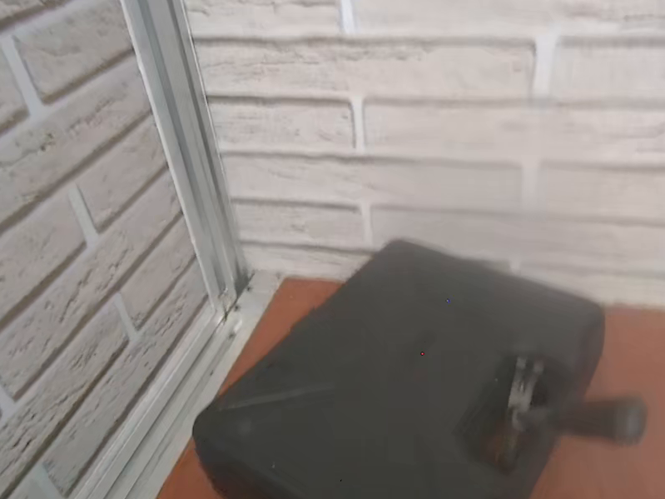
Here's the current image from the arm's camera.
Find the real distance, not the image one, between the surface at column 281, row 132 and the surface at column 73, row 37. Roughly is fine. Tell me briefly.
Around 17 centimetres.
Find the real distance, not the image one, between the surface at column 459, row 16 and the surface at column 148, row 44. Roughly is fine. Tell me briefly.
Around 24 centimetres.
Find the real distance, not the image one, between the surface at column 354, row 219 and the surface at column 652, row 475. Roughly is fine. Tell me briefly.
Around 32 centimetres.
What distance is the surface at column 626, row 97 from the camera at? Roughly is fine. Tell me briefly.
Its depth is about 40 centimetres.
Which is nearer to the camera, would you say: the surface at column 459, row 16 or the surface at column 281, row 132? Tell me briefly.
The surface at column 459, row 16.
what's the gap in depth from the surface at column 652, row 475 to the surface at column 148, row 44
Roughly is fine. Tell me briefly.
By about 14 centimetres.
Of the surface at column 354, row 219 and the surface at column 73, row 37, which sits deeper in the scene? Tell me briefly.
The more distant is the surface at column 354, row 219.
